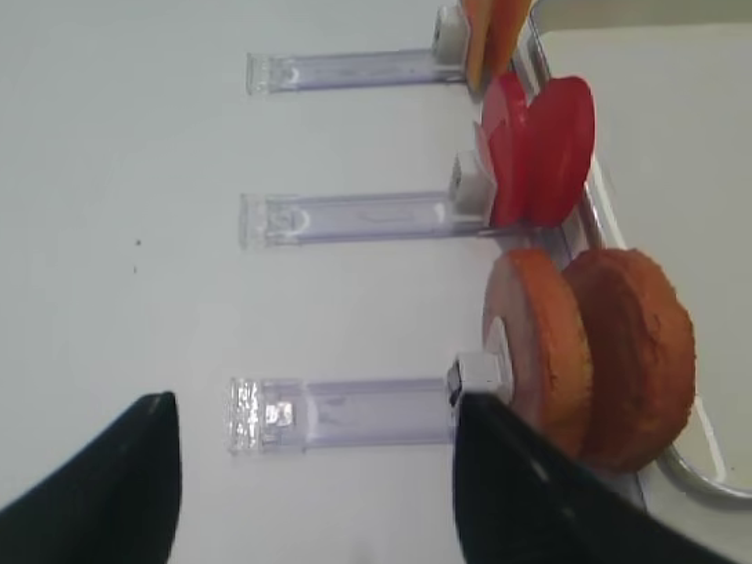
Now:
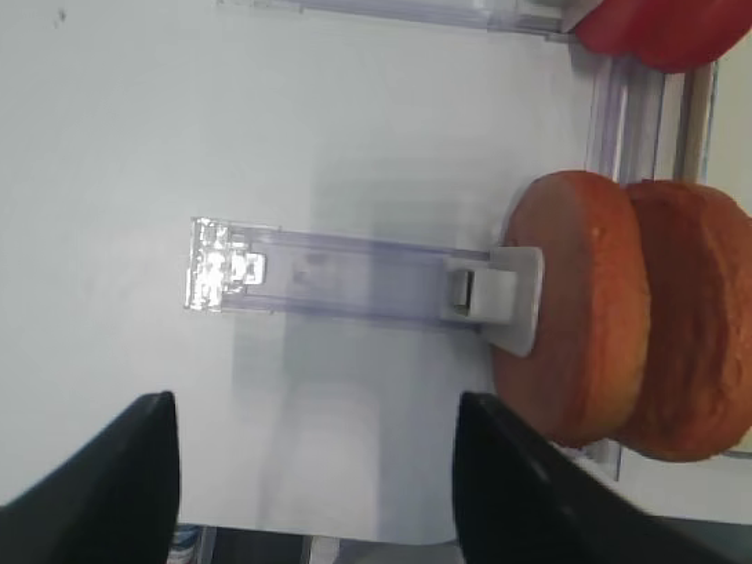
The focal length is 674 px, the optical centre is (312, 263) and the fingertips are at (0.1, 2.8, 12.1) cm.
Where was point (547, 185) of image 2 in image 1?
[497, 268]
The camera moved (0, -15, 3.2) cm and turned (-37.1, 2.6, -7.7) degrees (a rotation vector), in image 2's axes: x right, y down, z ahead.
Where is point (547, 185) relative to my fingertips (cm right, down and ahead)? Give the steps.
Same point in image 1: (497, 268)
Lens distortion: small
Without the rotation = (497, 268) rotated by (37.1, -2.6, 7.7) degrees = (533, -201)
Disparity in y = -201 − 185 = -386 px
Pixels from centre = -201 − 263 = -464 px
Depth = (focal length × move down − pixels from centre × move ahead) / disparity = (674 × (-15) − (-464) × 3.2) / (-386) = (-10110 − (-1484.8)) / (-386) = -8625.2 / (-386) = 22.3 cm
Right of the camera = (x − centre x) × depth / focal length = (547 − 312) × 22.3 / 674 = 7.8 cm
Down from the camera = (y − centre y) × depth / focal length = (185 − 263) × 22.3 / 674 = -2.6 cm
From the fingertips = (right, down, depth) − fingertips = (7.8, -2.6, 22.3) − (0.1, 2.8, 12.1) = (7.7, -5.4, 10.2) cm
Would the fingertips close on that exact spot? no
